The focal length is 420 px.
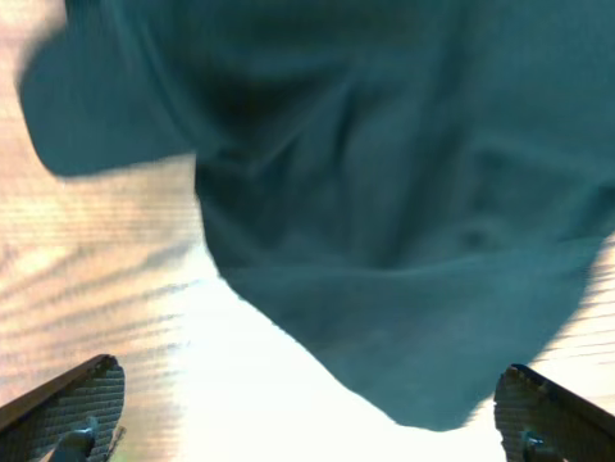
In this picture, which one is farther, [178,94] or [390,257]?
[390,257]

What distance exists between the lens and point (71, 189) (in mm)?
182

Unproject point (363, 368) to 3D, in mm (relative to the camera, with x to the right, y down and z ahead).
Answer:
(28, 70, 211)

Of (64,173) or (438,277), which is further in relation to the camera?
(438,277)

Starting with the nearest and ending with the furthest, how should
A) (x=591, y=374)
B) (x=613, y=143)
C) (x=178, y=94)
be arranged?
(x=178, y=94)
(x=613, y=143)
(x=591, y=374)

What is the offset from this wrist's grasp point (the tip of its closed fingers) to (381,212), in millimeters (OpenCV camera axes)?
(29, -42, 72)

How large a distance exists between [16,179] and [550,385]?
0.678 feet

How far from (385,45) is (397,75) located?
0.01 metres

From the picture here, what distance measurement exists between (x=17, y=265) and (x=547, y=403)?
8.57 inches

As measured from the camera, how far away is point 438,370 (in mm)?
208

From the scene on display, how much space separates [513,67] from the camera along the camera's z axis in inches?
6.11

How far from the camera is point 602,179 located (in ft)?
0.56

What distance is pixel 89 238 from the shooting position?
0.19 metres

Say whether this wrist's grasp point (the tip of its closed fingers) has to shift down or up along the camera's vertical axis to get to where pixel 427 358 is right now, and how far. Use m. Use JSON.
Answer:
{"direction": "down", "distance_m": 0.030}

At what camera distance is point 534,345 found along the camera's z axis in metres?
0.20

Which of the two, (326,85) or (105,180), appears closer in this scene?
(326,85)

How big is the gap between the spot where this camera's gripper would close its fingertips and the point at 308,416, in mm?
161

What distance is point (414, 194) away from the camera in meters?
0.16

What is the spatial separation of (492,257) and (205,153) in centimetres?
12.6

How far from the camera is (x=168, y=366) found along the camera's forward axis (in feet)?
0.73

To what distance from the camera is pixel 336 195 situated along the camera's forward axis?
16.9 centimetres

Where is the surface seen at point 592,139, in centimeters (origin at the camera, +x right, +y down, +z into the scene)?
(11.3, -3.6, 16.2)

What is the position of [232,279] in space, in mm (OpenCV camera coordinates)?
(-34, 22, 190)

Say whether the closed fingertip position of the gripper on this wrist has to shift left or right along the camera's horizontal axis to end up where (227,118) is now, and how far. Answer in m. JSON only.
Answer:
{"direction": "left", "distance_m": 0.028}

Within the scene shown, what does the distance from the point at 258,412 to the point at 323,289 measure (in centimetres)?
9.5

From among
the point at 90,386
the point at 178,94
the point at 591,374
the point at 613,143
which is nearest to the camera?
the point at 90,386

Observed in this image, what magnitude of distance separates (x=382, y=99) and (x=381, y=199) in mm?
38
